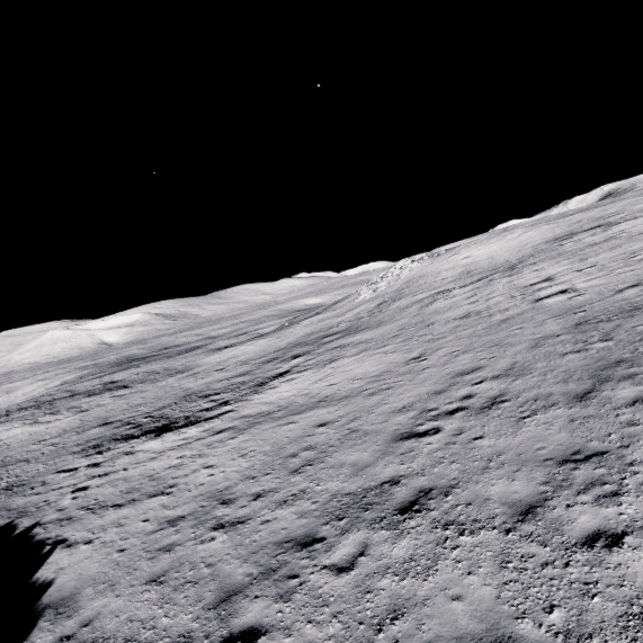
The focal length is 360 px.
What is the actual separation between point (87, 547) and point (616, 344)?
16.4 metres

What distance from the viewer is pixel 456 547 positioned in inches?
246

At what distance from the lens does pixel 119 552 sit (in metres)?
9.58

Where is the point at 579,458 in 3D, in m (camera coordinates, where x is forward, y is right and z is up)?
(7.11, 5.09, -2.72)

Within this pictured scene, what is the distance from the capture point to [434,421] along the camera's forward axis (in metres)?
10.6

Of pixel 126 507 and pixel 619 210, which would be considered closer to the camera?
pixel 126 507

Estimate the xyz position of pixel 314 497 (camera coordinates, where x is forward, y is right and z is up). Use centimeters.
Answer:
(917, -17, -447)

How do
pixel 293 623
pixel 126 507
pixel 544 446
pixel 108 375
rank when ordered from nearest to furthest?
pixel 293 623, pixel 544 446, pixel 126 507, pixel 108 375

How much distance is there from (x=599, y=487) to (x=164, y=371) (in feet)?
135

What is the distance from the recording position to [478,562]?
19.2ft

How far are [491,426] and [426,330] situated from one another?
10.6 metres

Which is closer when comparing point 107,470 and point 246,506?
point 246,506

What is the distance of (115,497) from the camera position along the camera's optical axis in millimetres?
12984

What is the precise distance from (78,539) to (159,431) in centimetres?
871

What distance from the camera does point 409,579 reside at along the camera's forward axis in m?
6.02

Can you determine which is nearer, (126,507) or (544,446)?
(544,446)

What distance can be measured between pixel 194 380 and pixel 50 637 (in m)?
24.8

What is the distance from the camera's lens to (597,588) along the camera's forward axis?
16.0 feet

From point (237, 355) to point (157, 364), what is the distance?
57.0ft

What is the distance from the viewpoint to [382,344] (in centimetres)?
2052

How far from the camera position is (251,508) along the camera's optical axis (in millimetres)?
9676

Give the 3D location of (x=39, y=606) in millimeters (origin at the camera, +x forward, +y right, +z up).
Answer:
(8375, -6497, -6591)

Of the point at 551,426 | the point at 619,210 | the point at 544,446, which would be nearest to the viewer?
the point at 544,446
